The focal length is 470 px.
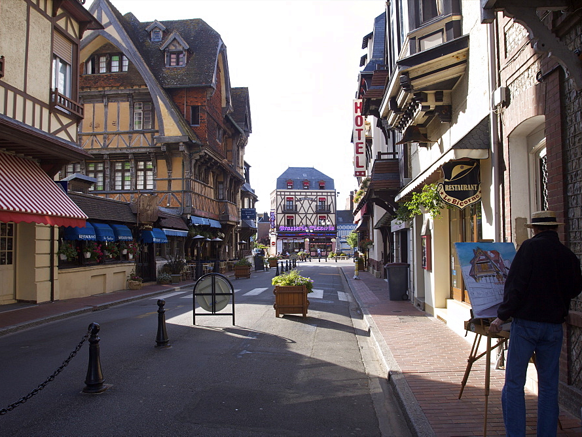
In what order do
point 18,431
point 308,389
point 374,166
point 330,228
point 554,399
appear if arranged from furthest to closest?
point 330,228 → point 374,166 → point 308,389 → point 18,431 → point 554,399

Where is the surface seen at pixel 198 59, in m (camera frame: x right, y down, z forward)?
(-5.90, -10.17, 30.29)

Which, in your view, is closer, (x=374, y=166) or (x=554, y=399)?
(x=554, y=399)

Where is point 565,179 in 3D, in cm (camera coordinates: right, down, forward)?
(280, -40, 481)

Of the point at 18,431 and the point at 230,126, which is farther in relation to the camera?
the point at 230,126

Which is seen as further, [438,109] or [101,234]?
[101,234]

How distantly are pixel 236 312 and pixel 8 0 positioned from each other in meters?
9.43

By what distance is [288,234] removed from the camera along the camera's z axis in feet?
251

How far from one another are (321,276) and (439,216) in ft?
62.9

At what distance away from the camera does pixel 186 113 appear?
2918 centimetres

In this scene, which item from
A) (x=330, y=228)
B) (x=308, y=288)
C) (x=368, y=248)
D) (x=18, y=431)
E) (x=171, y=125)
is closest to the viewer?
(x=18, y=431)

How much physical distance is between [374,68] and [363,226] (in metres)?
20.1

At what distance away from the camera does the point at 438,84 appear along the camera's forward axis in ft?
30.9

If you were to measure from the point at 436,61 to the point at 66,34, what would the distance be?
1113cm

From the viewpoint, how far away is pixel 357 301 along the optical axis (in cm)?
1514

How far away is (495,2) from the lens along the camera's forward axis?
451 cm

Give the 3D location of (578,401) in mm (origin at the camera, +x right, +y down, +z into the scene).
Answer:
(2656, 1694, 4354)

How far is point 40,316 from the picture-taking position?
37.7 feet

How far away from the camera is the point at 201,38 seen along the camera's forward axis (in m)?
31.2

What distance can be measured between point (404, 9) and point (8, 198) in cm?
965

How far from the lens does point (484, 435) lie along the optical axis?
388 centimetres

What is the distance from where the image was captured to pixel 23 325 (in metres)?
10.5

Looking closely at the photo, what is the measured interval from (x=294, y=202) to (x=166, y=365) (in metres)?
71.0
